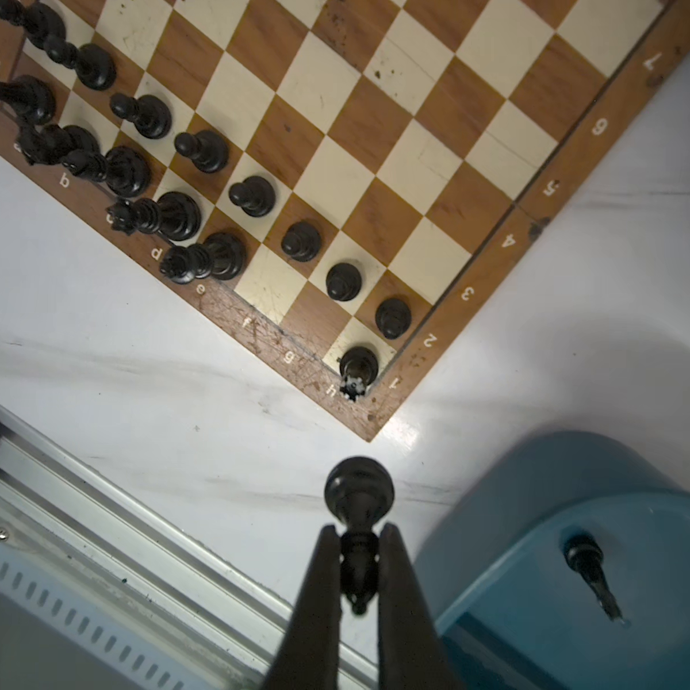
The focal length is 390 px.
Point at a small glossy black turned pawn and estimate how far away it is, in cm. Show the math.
Position in the image: (203, 147)
Edges: (184, 132), (225, 165)
Size in pixels = √((225 − 184)² + (165 − 132)²) = 53 px
Real size ≈ 2.0 cm
Distance from the camera = focal length × real size / size in pixels = 390 × 2.0 / 53 = 14.7 cm
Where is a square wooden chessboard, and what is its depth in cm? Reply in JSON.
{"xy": [425, 123], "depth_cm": 15.3}
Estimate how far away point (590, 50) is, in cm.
14.0
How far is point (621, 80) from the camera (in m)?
0.14
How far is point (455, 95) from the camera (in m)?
0.15
